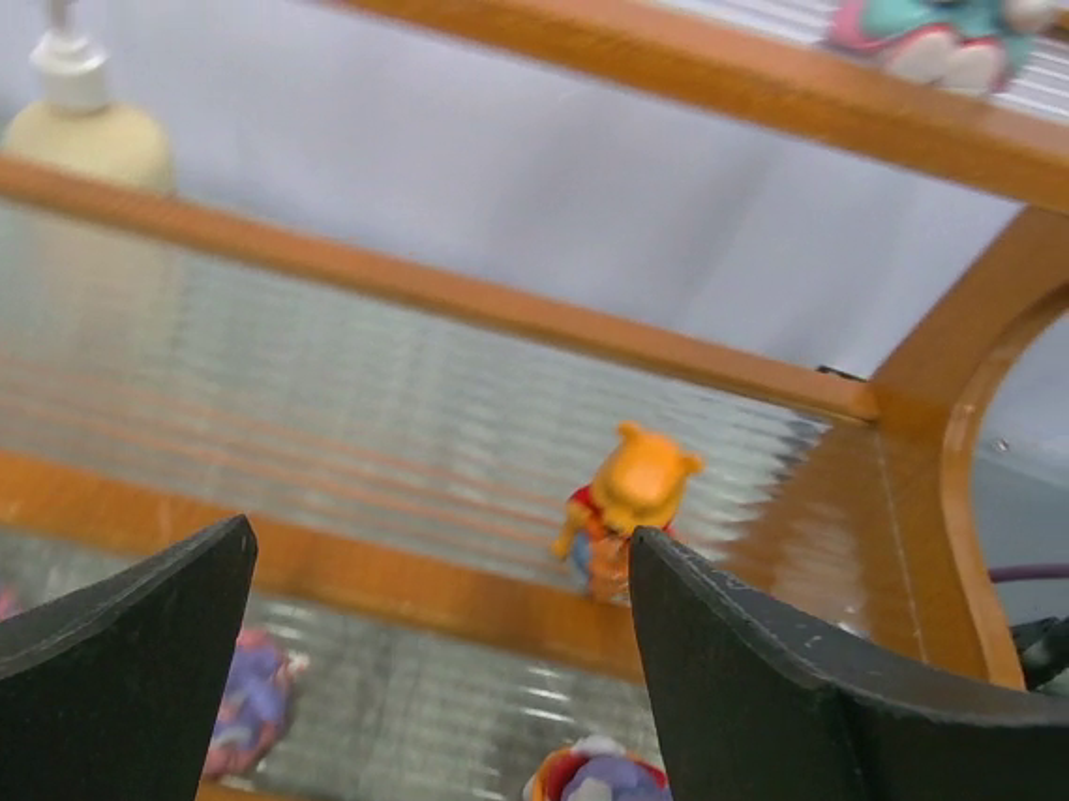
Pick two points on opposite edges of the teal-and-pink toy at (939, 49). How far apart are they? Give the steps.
Physical size ~ 3.5 cm
Edge pixels: (833, 49), (1030, 49)
Size in pixels = 1030 - 833 = 197 px
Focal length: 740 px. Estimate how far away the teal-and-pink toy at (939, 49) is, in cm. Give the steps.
Depth = focal length * physical size / size in pixels = 740 * 3.5 / 197 = 13.1 cm
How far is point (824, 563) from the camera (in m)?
0.29
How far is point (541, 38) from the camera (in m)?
0.12
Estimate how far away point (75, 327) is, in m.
0.37
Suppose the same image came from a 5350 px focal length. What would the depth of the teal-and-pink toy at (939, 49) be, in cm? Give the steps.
Depth = focal length * physical size / size in pixels = 5350 * 3.5 / 197 = 95.1 cm
